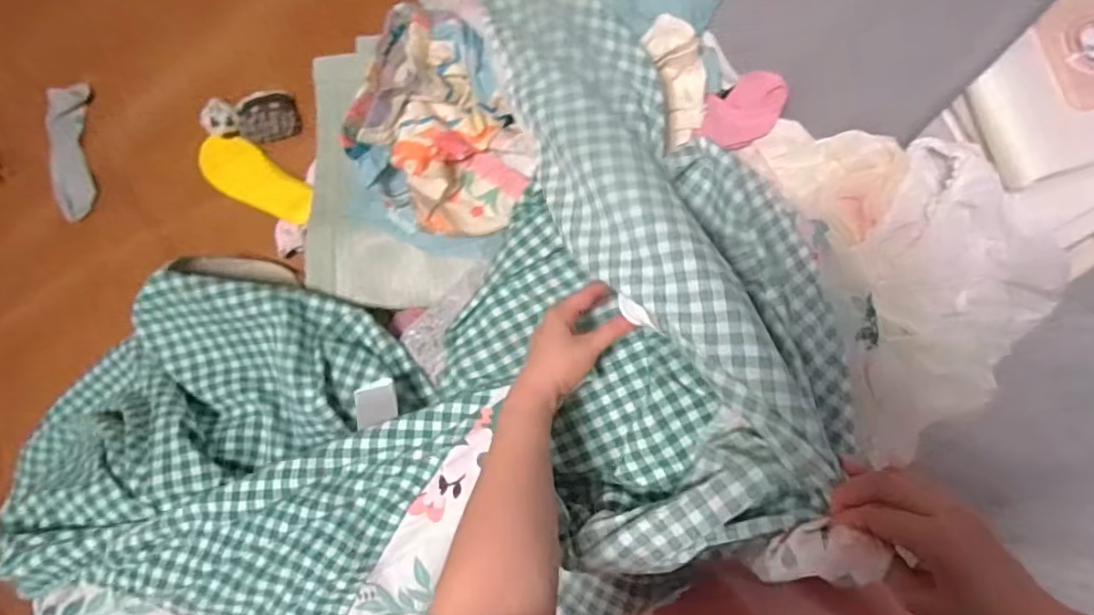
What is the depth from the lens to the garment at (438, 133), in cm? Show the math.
Edges: (438, 11), (438, 234)
Physical size parallel to the image plane ≈ 27.4 cm
Apparent size = 234 - 11 = 223 px
Focal length ≈ 590 px
Distance = focal length · physical size / apparent size = 590 · 27.4 / 223 = 72.5 cm
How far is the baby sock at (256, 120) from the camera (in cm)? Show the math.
Edges: (200, 125), (299, 112)
Physical size parallel to the image plane ≈ 14.7 cm
Apparent size = √((299 - 200)² + (125 - 112)²) = 100 px
Distance = focal length · physical size / apparent size = 590 · 14.7 / 100 = 86.7 cm
